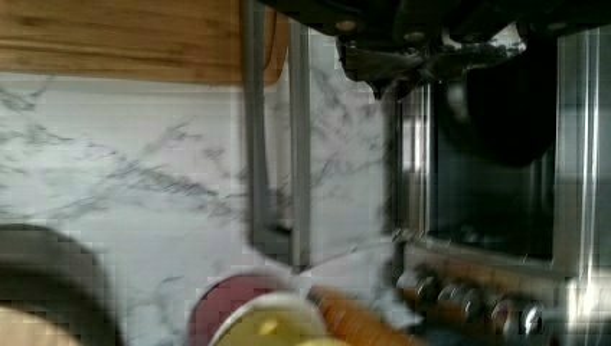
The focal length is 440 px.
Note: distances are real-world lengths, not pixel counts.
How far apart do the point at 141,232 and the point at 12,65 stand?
0.541 feet

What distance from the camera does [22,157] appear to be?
34.9cm

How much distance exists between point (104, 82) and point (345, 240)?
11.37 inches

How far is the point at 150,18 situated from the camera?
373 mm

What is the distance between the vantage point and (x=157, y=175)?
399 millimetres

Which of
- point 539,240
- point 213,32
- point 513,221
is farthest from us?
point 513,221

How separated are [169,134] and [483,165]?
371 mm

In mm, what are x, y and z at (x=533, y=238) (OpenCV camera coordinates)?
(223, 71, 450)

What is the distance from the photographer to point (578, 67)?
36.2 cm

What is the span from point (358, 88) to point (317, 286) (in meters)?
0.22

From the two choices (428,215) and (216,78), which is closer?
(216,78)

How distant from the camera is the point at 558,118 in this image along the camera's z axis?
37.4 cm

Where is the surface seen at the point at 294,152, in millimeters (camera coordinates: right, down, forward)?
(-15, -14, 373)

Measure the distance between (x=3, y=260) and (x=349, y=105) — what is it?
0.34 metres

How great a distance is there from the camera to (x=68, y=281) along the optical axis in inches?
10.35

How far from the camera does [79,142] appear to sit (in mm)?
368

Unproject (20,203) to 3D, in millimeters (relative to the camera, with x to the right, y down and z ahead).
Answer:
(-229, 28, 350)

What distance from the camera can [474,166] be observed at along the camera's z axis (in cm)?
54.1

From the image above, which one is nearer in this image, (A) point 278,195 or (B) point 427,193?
(A) point 278,195

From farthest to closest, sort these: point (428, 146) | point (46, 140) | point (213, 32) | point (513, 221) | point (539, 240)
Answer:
point (513, 221) → point (428, 146) → point (539, 240) → point (213, 32) → point (46, 140)

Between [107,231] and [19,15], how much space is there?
0.18 metres

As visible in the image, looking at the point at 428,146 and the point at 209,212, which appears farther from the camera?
the point at 428,146

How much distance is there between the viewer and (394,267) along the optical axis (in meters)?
0.52
